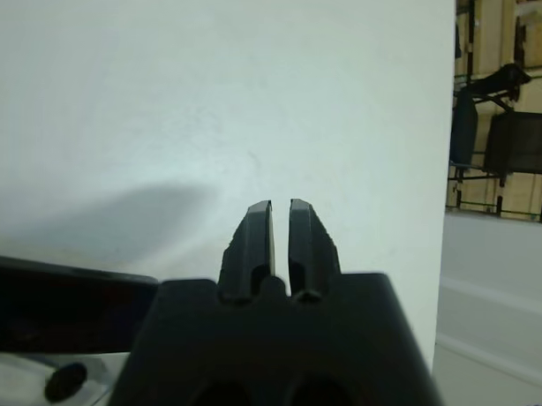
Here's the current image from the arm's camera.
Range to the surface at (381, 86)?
Approximately 259 mm.
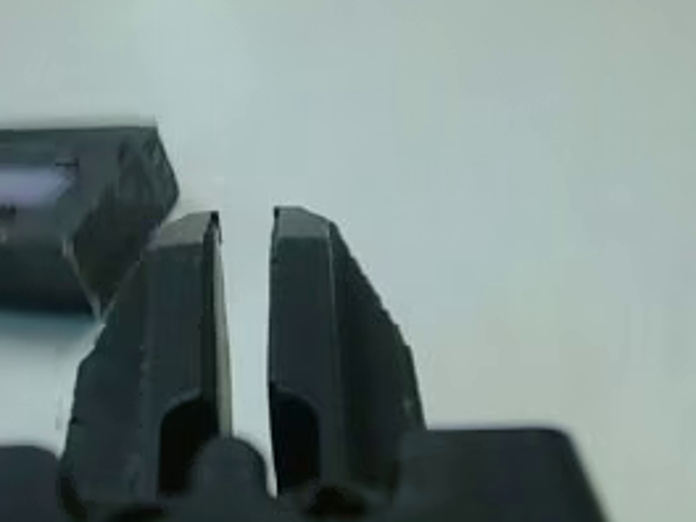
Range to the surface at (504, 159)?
Approximately 220 mm.
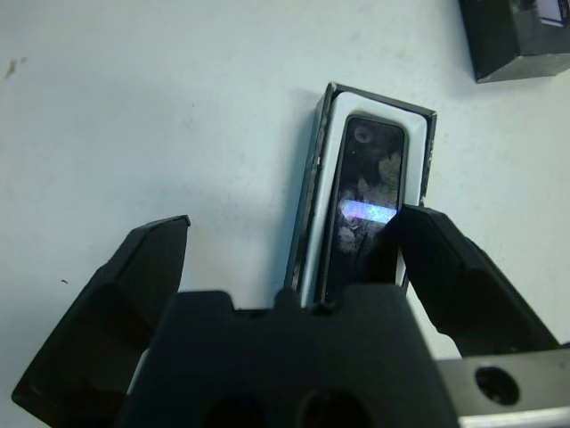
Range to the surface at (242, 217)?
Approximately 131 mm.
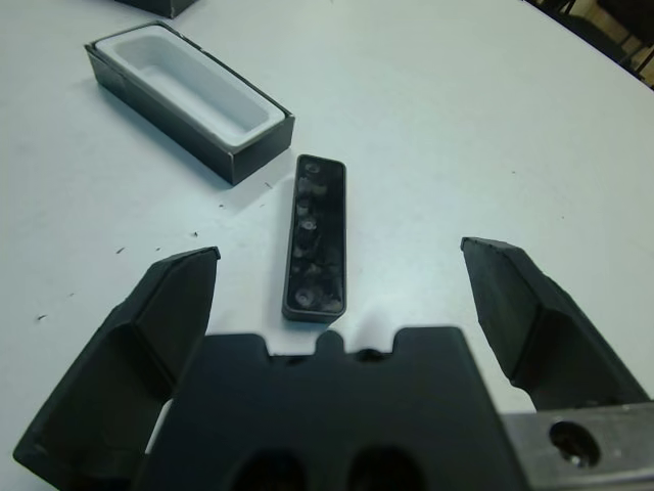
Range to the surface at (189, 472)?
Approximately 42 mm.
